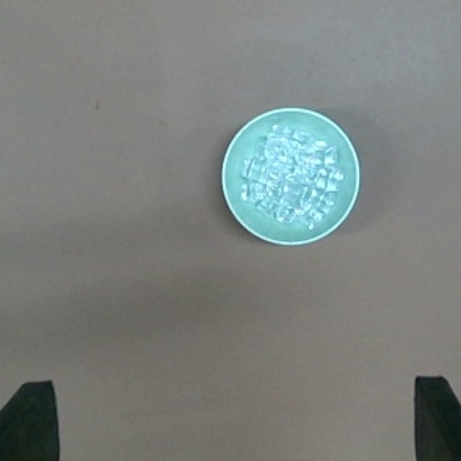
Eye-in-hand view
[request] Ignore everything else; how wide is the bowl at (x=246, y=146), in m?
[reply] ~0.137 meters
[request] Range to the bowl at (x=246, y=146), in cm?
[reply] ~62.0 centimeters
